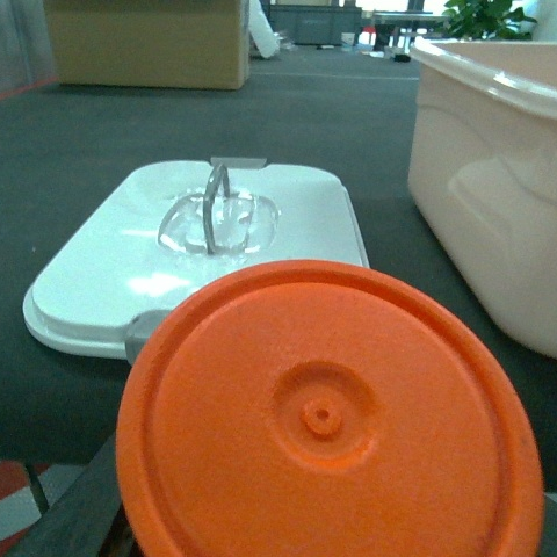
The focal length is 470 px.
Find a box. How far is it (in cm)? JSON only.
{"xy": [507, 167], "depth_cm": 25.0}
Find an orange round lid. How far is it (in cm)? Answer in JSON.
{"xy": [311, 411], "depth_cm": 6.3}
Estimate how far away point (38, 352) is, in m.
0.29
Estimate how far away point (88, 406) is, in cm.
25.6
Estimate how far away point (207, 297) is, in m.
0.07
